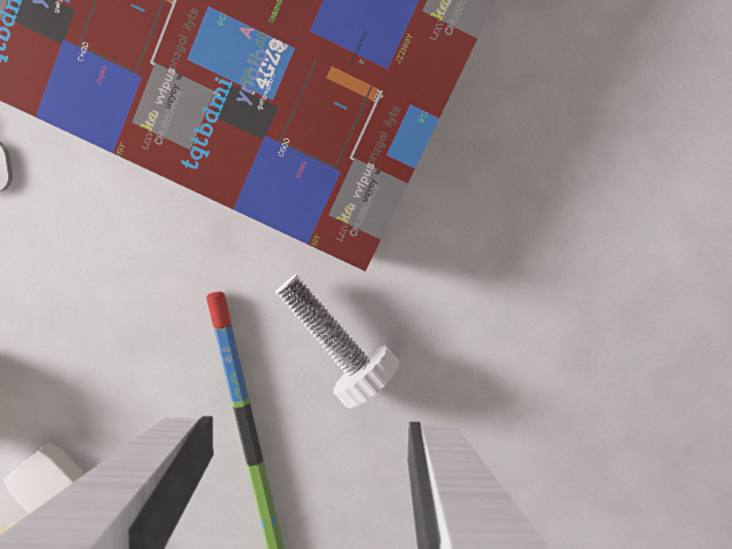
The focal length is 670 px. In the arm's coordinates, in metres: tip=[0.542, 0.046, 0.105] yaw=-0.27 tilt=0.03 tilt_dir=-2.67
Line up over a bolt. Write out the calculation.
Bolt: at (341, 347)
Going straight down, the gripper lands at: (352, 272)
Gap right in the image: about -0.003 m
Gap up in the image: about -0.028 m
Image right, in the arm's axes = (cos(yaw), sin(yaw)) = (cos(-0.27), sin(-0.27)) = (0.964, -0.267)
Image up, in the arm's axes = (-sin(yaw), cos(yaw)) = (0.267, 0.964)
Move = gap right * image right + gap up * image up = -0.003 * (0.964, -0.267) + (-0.028) * (0.267, 0.964) = (-0.010, -0.026) m
New position = tip + move = (0.542, 0.046) + (-0.010, -0.026) = (0.532, 0.020) m
Distance to move = sqrt((-0.010)^2 + (-0.026)^2) = 0.028 m
Lined up before moving (within 0.02 m)? 0.028 >= 0.02, so no
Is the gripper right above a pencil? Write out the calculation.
Pencil: at (244, 418)
Going straight down, the gripper lands at: (352, 272)
Gap right in the image: about -0.045 m
Gap up in the image: about -0.063 m
Image right, in the arm's axes = (cos(yaw), sin(yaw)) = (cos(-0.27), sin(-0.27)) = (0.964, -0.267)
Image up, in the arm's axes = (-sin(yaw), cos(yaw)) = (0.267, 0.964)
Move = gap right * image right + gap up * image up = -0.045 * (0.964, -0.267) + (-0.063) * (0.267, 0.964) = (-0.060, -0.049) m
New position = tip + move = (0.542, 0.046) + (-0.060, -0.049) = (0.482, -0.003) m
Distance to move = sqrt((-0.060)^2 + (-0.049)^2) = 0.077 m
Lined up (within 0.02 m)? 0.077 >= 0.02, so no
